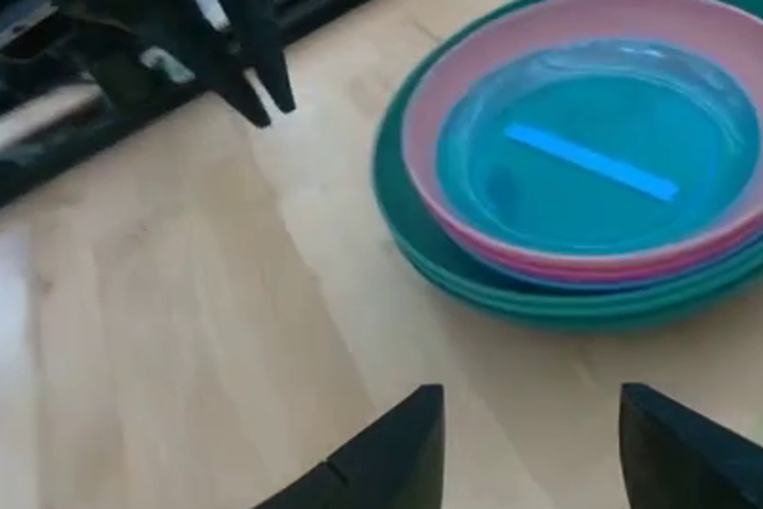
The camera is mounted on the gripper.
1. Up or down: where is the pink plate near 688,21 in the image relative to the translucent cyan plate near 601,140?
Up
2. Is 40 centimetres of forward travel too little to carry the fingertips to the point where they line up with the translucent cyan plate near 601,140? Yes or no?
No
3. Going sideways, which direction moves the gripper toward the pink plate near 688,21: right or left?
Right
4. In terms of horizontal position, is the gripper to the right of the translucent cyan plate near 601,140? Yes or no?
No
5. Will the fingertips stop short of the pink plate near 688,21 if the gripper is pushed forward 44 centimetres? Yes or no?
No
